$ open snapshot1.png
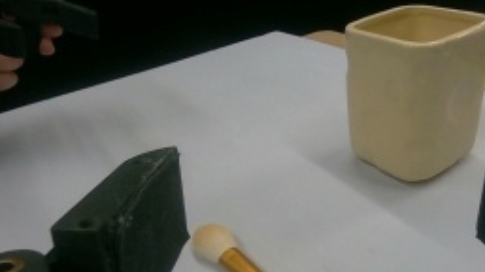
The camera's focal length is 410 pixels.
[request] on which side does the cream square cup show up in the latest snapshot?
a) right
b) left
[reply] a
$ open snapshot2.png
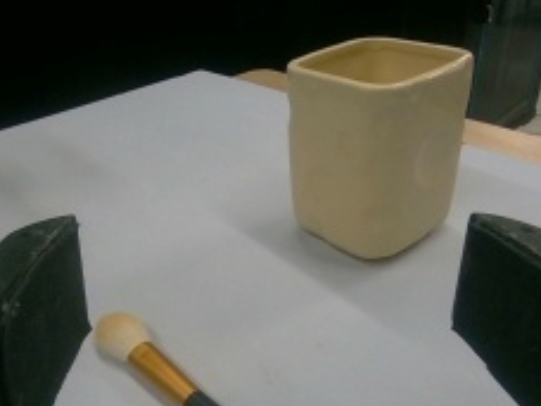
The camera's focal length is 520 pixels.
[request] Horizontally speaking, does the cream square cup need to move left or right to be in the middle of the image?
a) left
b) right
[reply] a
